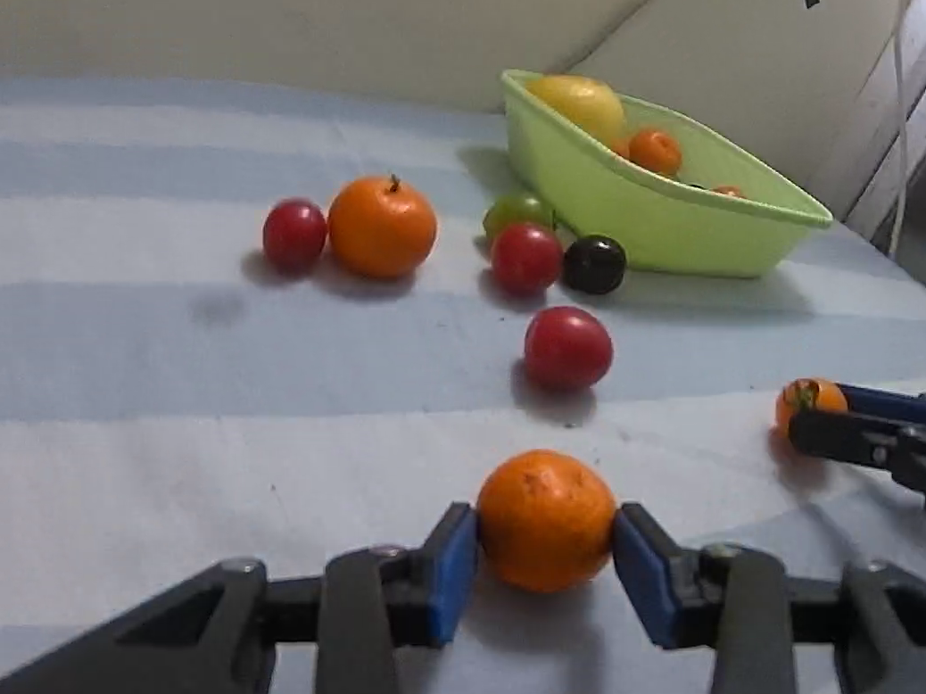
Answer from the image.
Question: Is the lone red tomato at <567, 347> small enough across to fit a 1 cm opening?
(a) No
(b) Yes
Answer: a

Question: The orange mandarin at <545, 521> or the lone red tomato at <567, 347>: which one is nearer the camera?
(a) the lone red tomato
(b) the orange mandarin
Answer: b

